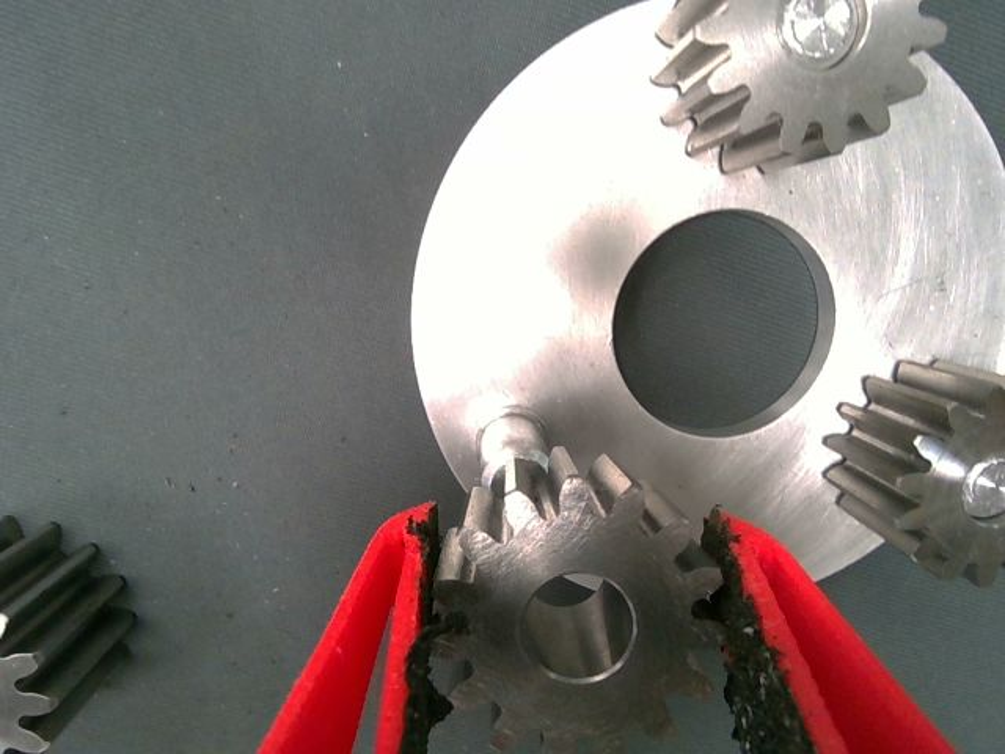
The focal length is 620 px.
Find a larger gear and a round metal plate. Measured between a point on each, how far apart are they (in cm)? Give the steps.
Larger gear: pixel (584, 619), depth ≈ 9.0 cm
Round metal plate: pixel (570, 176), depth ≈ 12.6 cm
Offset in the image plane ≈ 7.7 cm
Depth offset = 12.6 − 9.0 = 3.6 cm
Straight-line distance = √(offset in the image plane² + depth offset²) = √(7.7² + 3.6²) = 8.5 cm
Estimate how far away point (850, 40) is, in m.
0.101
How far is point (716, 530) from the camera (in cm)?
8.6
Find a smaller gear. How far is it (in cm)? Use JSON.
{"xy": [919, 475], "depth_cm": 11.8}
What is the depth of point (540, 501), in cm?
8.4
